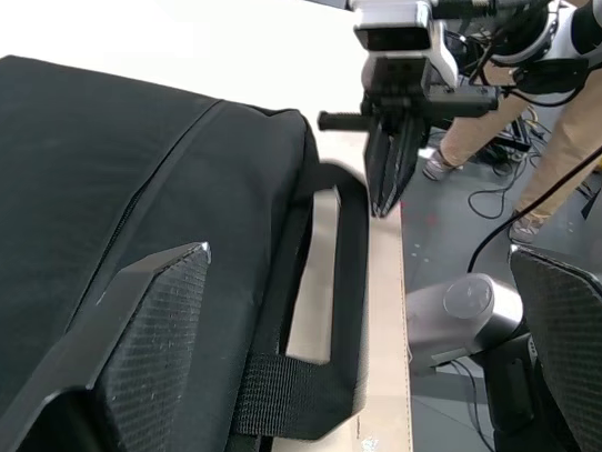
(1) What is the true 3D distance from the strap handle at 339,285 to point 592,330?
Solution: 20.6 centimetres
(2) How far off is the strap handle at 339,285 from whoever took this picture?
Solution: 27.5 centimetres
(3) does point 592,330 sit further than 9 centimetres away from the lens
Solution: no
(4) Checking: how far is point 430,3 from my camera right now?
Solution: 23.8 centimetres
